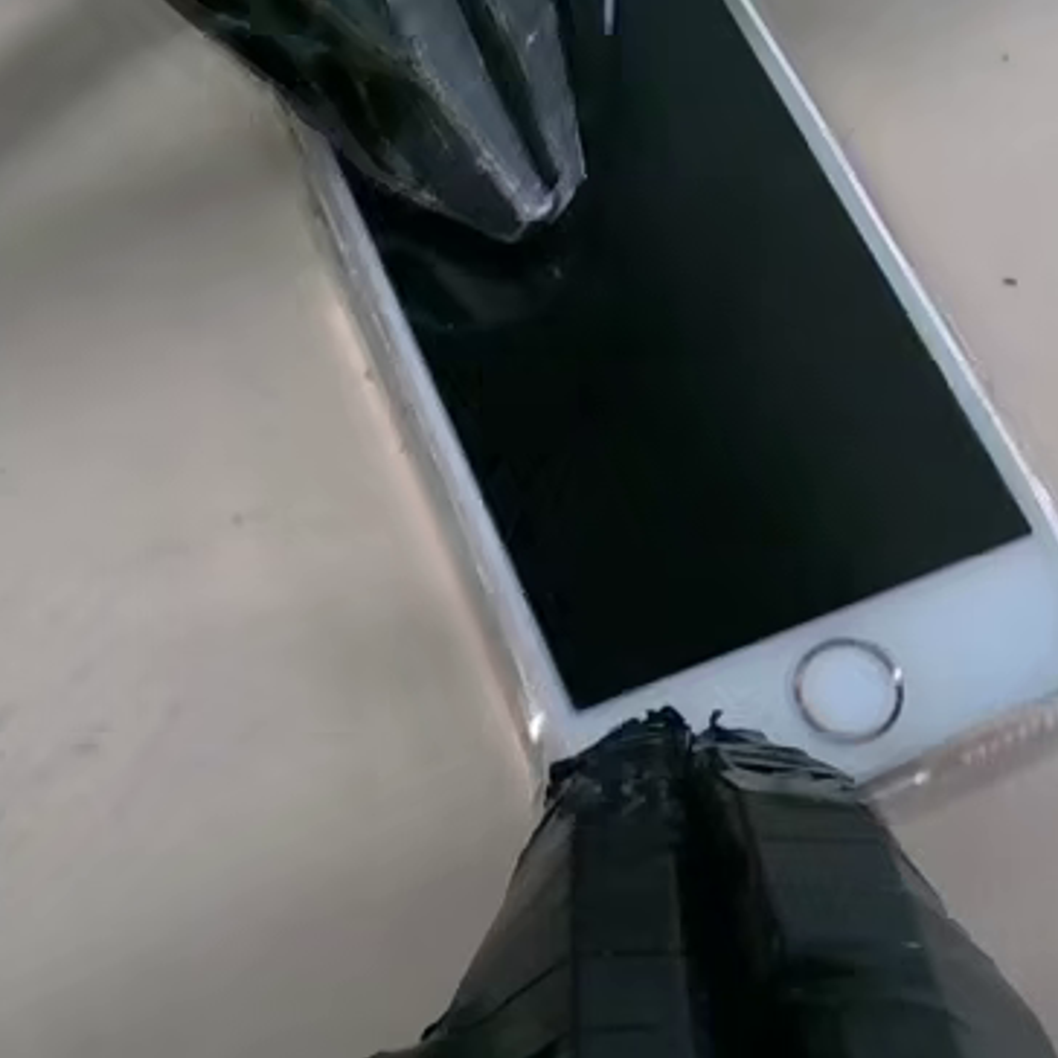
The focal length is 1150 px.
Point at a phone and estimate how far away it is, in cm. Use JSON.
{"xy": [876, 547], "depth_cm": 11.2}
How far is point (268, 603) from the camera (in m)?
0.112
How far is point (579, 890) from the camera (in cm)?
7.0
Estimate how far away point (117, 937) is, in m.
0.103
